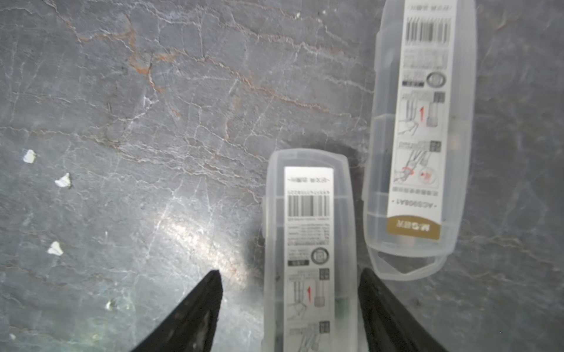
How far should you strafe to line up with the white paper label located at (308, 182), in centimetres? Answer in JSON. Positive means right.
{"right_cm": 1.1}
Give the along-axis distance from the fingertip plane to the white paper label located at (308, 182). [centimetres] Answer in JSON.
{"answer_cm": 2.6}
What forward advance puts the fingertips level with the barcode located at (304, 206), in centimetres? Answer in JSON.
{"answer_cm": 2.0}
